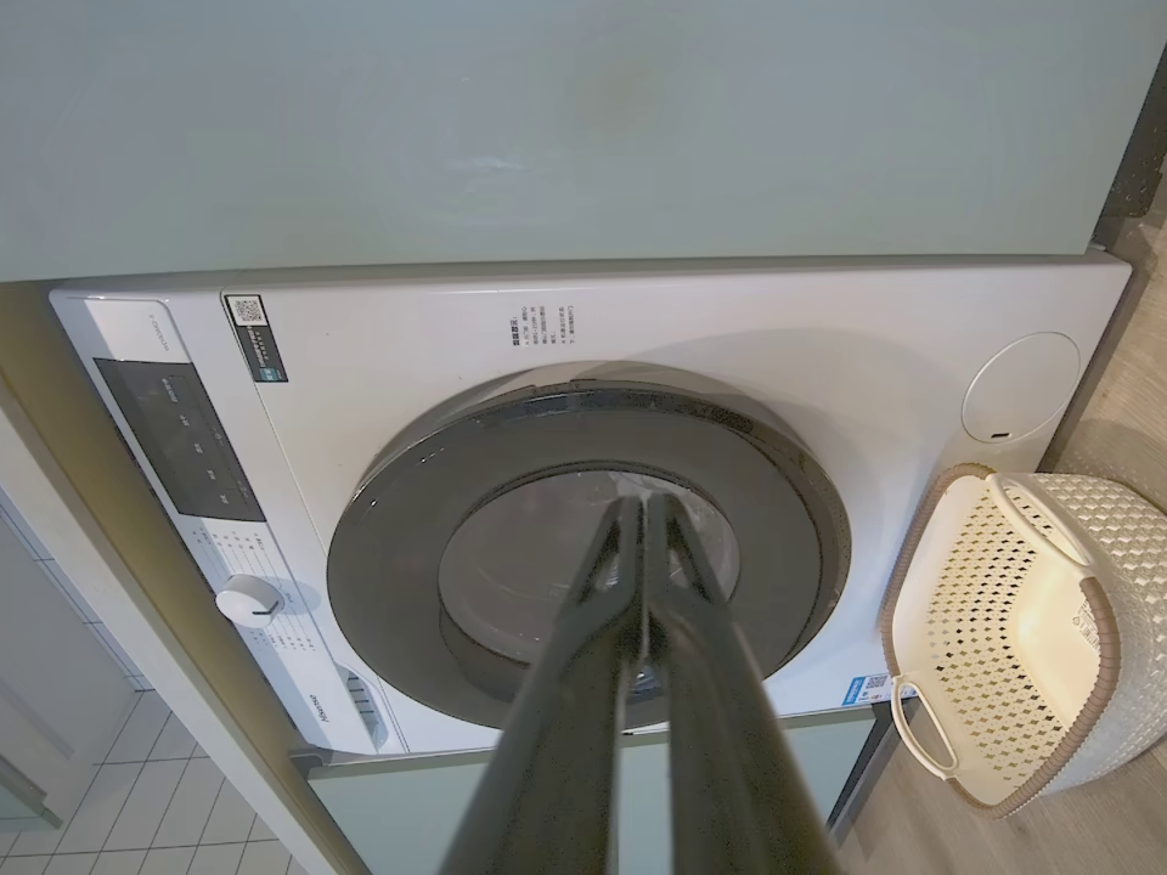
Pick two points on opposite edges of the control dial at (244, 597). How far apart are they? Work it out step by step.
Real span ≈ 5.5 cm
Opposite edges: (226, 584), (273, 619)
Span in the image = √((273 - 226)² + (619 - 584)²) = 59 px
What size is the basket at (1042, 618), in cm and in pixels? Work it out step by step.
Real span ≈ 30.7 cm
Opposite edges: (924, 766), (1141, 497)
Span in the image = √((1141 - 924)² + (766 - 497)²) = 346 px
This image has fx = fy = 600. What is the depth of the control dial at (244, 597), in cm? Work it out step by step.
Depth = focal length · real span / span in the image = 600 · 5.5 / 59 = 55.9 cm
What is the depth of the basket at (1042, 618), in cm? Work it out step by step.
Depth = focal length · real span / span in the image = 600 · 30.7 / 346 = 53.2 cm
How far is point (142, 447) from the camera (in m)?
0.46
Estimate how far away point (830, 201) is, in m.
0.39
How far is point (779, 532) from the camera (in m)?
0.52
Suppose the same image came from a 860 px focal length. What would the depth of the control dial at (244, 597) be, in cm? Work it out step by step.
Depth = focal length · real span / span in the image = 860 · 5.5 / 59 = 80.2 cm
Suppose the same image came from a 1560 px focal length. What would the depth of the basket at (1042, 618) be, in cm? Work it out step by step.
Depth = focal length · real span / span in the image = 1560 · 30.7 / 346 = 138.4 cm
